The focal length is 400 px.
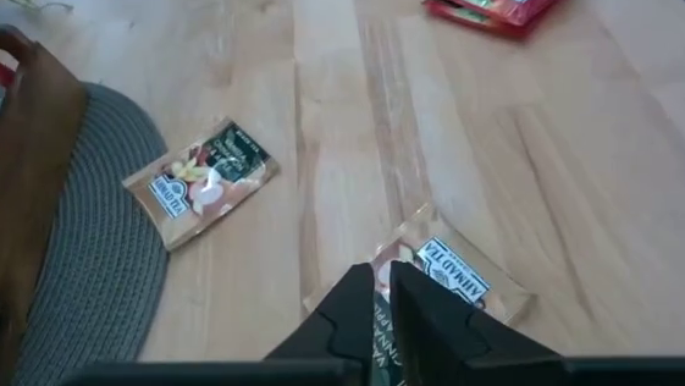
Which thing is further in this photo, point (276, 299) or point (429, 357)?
point (276, 299)

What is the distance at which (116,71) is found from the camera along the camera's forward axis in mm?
322

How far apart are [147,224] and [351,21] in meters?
0.194

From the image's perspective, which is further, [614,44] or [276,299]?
[614,44]

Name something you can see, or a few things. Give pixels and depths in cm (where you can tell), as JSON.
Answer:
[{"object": "grey round mat", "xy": [92, 260], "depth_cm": 22.0}, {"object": "clear-edged sachet", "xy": [442, 279]}]

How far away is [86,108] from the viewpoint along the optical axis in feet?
0.989

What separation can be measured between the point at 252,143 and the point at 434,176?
0.363 ft

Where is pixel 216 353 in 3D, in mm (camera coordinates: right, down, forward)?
(-57, 73, 176)

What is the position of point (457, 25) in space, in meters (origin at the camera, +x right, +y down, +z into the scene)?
(0.075, -0.109, 0.259)

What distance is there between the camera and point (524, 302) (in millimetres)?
158

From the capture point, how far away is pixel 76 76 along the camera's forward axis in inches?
13.10

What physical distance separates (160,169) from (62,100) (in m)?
0.116

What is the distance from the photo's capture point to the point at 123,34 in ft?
1.154

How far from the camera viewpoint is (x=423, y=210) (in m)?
0.191

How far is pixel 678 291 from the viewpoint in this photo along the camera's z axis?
0.488ft

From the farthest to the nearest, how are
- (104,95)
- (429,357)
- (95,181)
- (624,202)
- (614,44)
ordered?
(104,95), (95,181), (614,44), (624,202), (429,357)

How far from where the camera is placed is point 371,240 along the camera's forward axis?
0.190m

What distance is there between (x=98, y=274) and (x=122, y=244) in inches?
0.77
